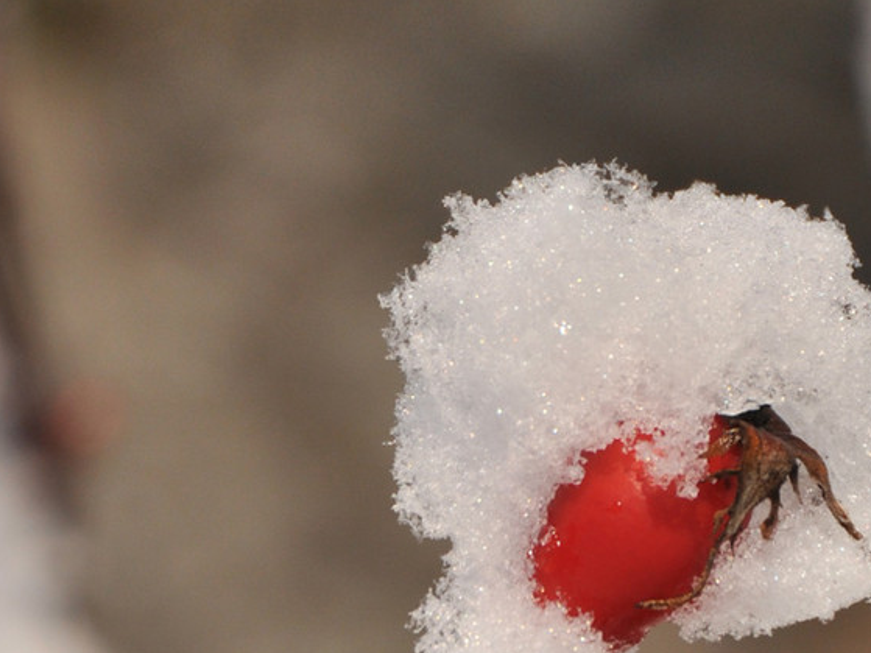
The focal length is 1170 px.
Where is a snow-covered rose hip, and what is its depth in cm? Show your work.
Pixel: (662, 524)
Opposite edges: (538, 596), (806, 443)
Span in the image = √((806 - 538)² + (596 - 443)²) = 309 px
True span ≈ 1.9 cm
Distance from the camera = focal length × true span / span in the image = 1170 × 1.9 / 309 = 7.2 cm
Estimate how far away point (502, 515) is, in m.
0.075
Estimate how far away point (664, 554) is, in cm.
7.0
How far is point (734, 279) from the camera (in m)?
0.072
